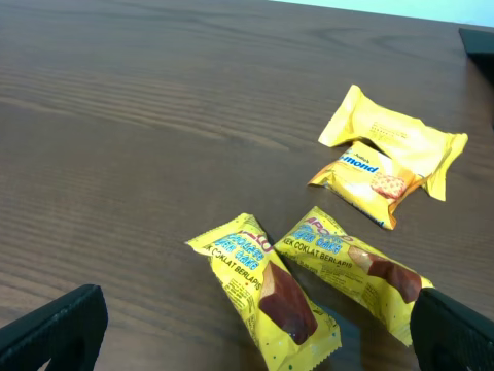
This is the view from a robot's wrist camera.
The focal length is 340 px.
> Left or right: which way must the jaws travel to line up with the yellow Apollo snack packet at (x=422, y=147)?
right
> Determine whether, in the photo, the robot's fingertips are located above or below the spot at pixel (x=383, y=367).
above
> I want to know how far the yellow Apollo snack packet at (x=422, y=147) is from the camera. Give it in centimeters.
27.9
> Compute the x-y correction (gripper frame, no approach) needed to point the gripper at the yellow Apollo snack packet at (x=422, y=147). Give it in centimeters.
13.9 to the right, 2.2 down
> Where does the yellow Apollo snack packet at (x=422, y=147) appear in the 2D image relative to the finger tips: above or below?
above
